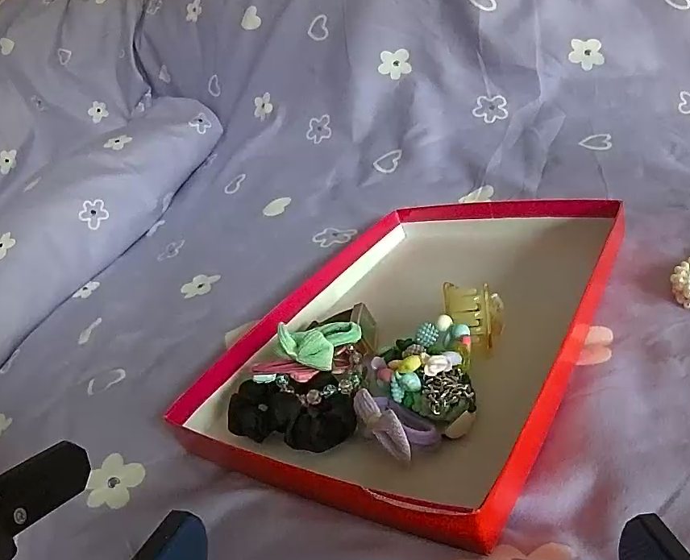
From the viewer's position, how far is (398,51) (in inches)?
23.47

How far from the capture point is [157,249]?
2.092 feet

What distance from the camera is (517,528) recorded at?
16.2 centimetres

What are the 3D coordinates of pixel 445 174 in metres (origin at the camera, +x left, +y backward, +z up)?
(-0.106, -0.528, 0.117)

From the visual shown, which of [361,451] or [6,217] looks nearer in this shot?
[361,451]

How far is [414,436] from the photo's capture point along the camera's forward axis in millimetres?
207

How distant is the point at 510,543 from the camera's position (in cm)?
15.5

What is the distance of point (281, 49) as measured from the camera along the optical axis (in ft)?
2.25

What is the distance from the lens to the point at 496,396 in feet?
0.76

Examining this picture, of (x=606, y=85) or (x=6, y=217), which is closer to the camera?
(x=606, y=85)

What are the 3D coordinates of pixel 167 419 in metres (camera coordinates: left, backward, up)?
(0.109, -0.277, -0.079)

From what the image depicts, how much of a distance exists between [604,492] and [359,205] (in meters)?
0.42

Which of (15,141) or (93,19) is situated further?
(93,19)

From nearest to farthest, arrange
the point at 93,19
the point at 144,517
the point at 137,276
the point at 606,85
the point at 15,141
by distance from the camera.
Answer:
the point at 144,517 < the point at 606,85 < the point at 137,276 < the point at 15,141 < the point at 93,19

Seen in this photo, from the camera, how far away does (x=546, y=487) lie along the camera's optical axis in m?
0.17

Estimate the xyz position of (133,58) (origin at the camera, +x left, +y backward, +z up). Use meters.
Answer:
(0.417, -0.843, 0.445)

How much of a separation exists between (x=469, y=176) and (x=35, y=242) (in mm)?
544

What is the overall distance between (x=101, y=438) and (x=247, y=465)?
15.0cm

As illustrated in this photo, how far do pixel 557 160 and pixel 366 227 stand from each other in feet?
0.67

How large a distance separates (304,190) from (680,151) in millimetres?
428

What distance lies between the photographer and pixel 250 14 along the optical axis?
2.261ft

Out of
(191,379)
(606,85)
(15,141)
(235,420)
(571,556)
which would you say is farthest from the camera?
(15,141)

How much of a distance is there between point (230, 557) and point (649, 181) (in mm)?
421
